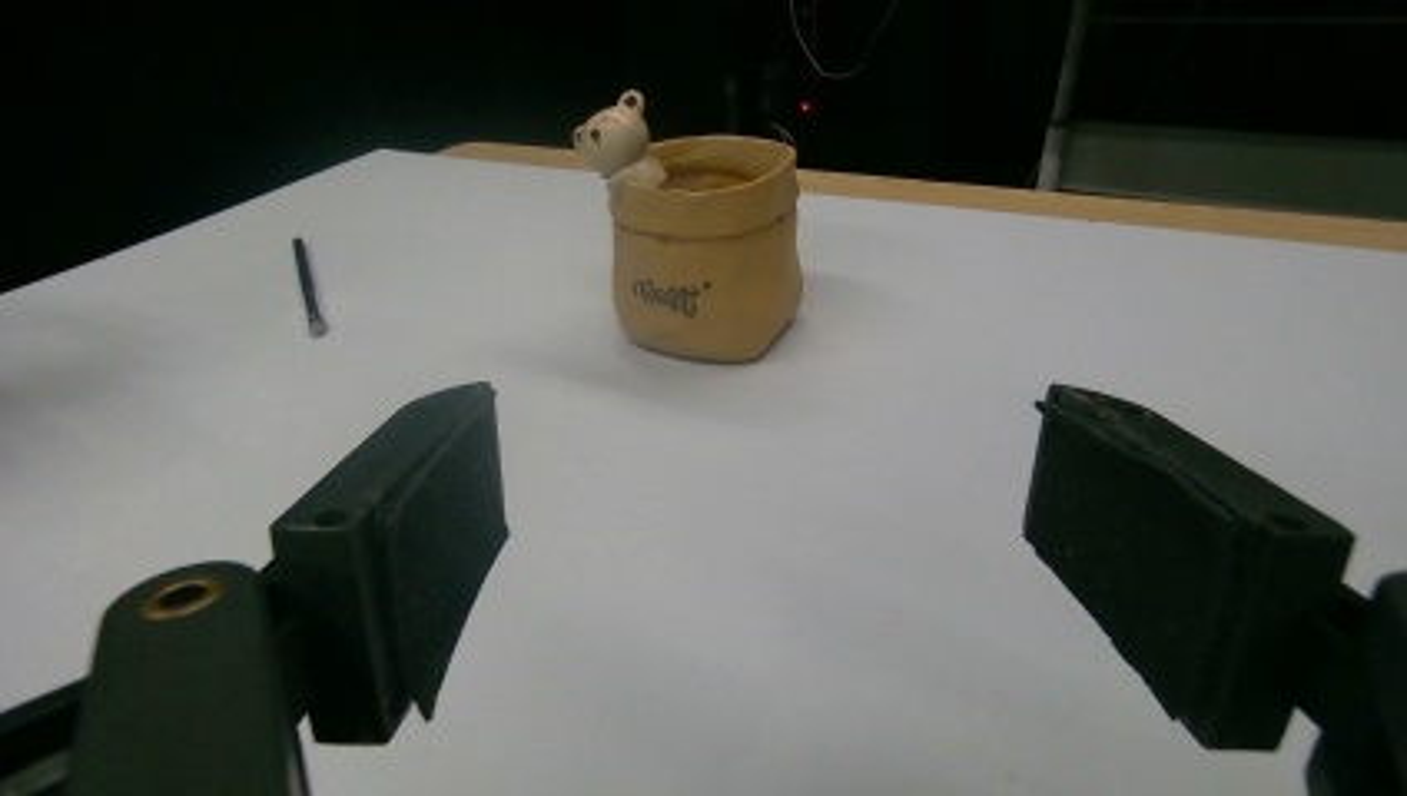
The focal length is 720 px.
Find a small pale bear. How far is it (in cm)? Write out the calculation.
Pixel: (612, 137)
Opposite edges: (581, 155), (648, 136)
Span in pixels = sqrt((648 - 581)^2 + (155 - 136)^2) = 70 px
True span: about 2.7 cm
Depth = focal length * true span / span in pixels = 720 * 2.7 / 70 = 27.8 cm
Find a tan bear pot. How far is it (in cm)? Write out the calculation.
Pixel: (705, 227)
Opposite edges: (616, 252), (795, 246)
Span in pixels = sqrt((795 - 616)^2 + (252 - 246)^2) = 179 px
True span: about 7.4 cm
Depth = focal length * true span / span in pixels = 720 * 7.4 / 179 = 29.8 cm
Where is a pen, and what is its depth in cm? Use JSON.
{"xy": [300, 250], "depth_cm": 46.3}
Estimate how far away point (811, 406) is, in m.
0.279
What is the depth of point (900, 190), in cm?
51.5
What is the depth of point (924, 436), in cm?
25.7
